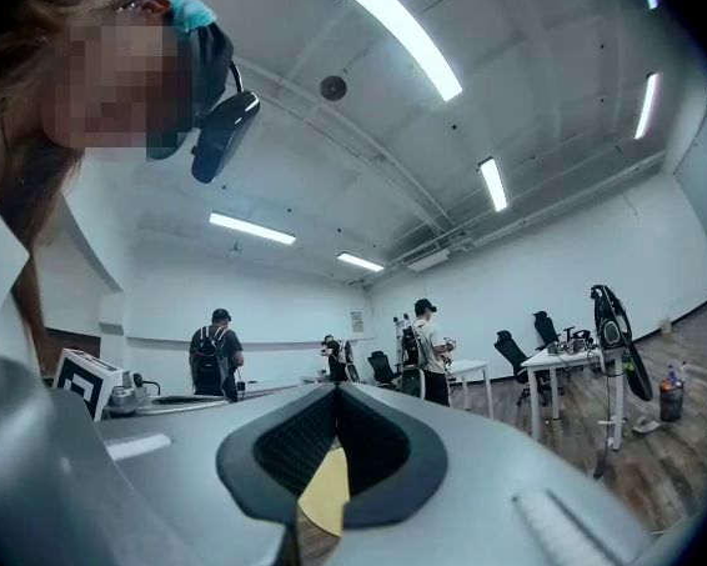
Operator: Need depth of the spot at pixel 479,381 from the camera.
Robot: 294.8 cm
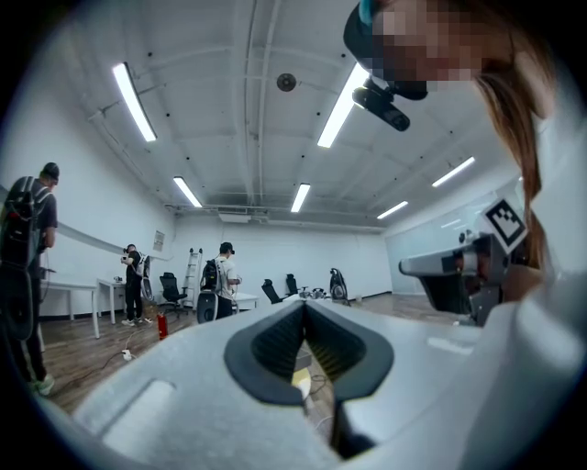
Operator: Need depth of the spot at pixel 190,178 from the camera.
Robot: 260.8 cm
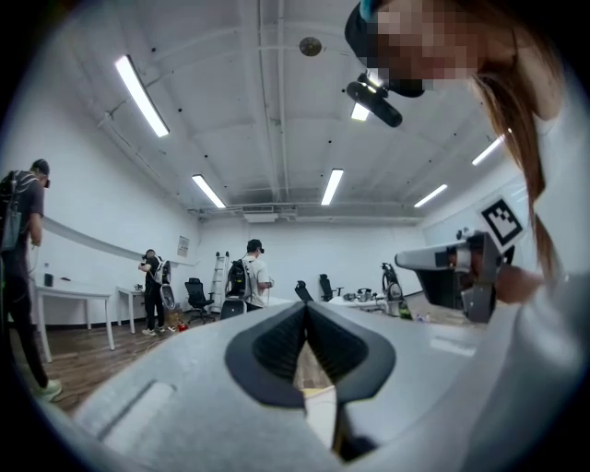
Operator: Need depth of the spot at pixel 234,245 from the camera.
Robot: 360.0 cm
